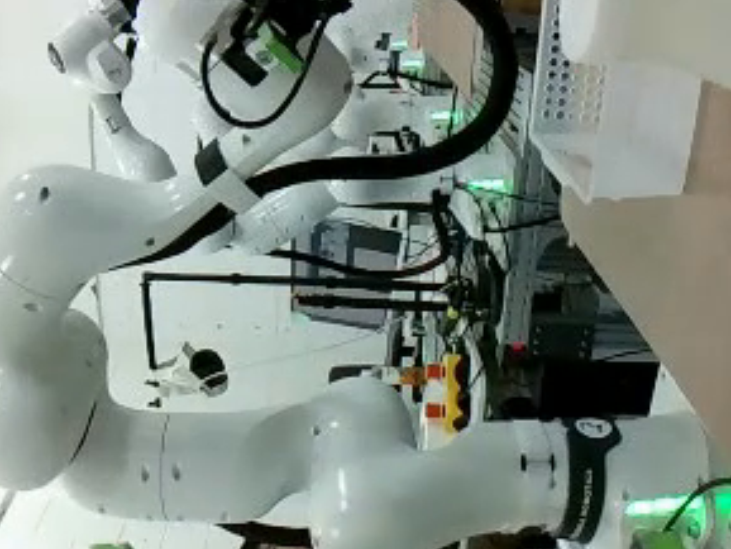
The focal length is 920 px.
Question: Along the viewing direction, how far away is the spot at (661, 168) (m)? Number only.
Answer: 0.638

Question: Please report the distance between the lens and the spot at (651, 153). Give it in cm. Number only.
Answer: 63.4

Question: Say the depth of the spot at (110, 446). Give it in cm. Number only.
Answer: 82.7

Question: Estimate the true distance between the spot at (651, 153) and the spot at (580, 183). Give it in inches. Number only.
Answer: 2.6

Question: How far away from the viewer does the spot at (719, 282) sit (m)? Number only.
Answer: 0.576

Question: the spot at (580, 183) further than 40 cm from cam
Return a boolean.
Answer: true

